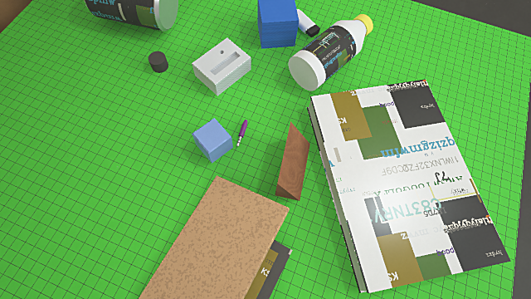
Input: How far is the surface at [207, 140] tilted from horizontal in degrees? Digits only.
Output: 1
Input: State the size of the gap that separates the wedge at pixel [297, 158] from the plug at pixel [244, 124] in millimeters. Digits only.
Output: 55
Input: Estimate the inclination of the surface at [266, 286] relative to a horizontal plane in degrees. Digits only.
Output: 0
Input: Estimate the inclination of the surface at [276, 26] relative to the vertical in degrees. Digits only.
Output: 2
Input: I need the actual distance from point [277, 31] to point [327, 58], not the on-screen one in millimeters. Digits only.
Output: 88
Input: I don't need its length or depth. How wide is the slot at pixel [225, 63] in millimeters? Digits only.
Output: 10
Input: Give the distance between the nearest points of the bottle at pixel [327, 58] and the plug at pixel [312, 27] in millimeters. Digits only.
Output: 22
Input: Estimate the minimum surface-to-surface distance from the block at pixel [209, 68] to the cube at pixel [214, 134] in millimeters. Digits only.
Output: 52
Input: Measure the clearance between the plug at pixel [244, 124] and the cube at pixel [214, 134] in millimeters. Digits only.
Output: 5
